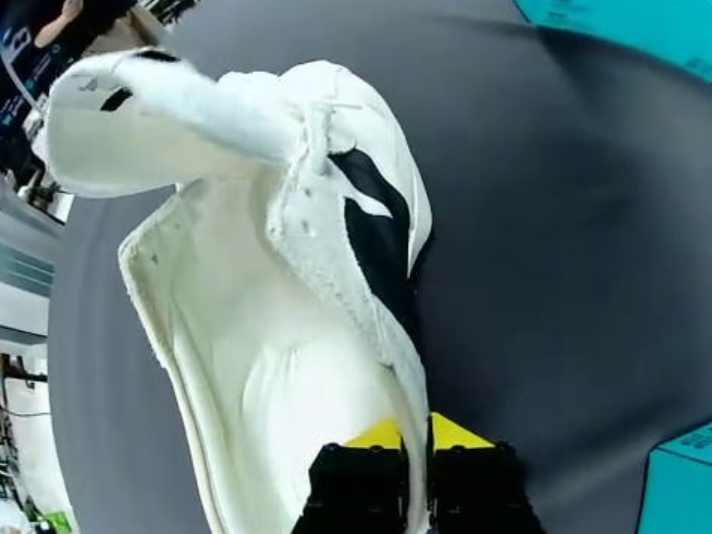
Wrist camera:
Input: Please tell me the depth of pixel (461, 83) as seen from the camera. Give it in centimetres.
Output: 21.1 centimetres
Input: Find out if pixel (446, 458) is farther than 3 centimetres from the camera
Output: Yes
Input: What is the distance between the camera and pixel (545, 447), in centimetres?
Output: 12.7 centimetres
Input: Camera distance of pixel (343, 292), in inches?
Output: 3.4 inches
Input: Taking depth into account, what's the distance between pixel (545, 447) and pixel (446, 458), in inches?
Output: 4.1 inches
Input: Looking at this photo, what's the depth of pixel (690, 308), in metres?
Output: 0.119 metres
